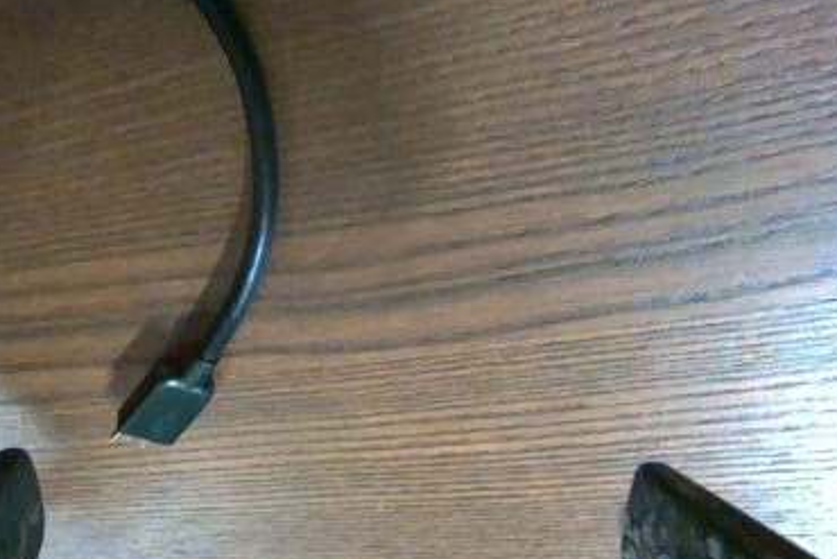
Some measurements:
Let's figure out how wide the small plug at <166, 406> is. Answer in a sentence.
The estimated width of the small plug at <166, 406> is 15mm.
